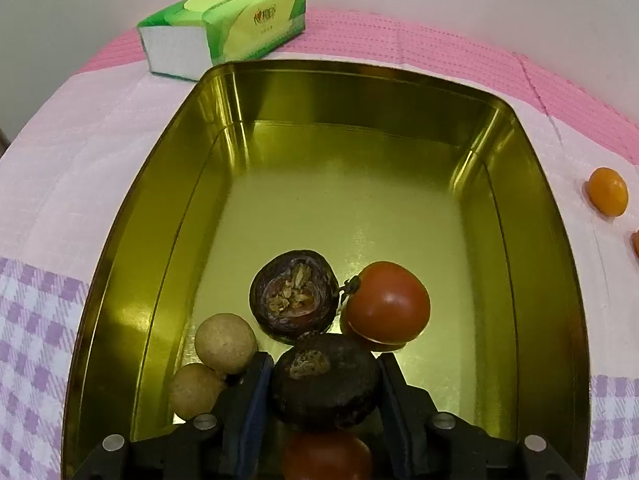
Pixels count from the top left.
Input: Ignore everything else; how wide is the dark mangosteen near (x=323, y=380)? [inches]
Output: 1.5 in
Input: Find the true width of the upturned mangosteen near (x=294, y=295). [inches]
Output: 1.4 in
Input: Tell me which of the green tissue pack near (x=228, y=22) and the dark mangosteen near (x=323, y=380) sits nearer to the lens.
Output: the dark mangosteen
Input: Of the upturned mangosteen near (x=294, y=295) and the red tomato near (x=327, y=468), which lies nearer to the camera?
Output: the red tomato
